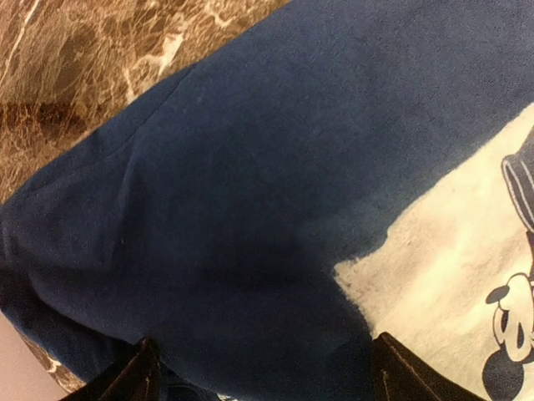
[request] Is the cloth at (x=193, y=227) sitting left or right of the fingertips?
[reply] Left.
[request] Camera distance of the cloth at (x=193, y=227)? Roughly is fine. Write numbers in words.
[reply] Ten centimetres.
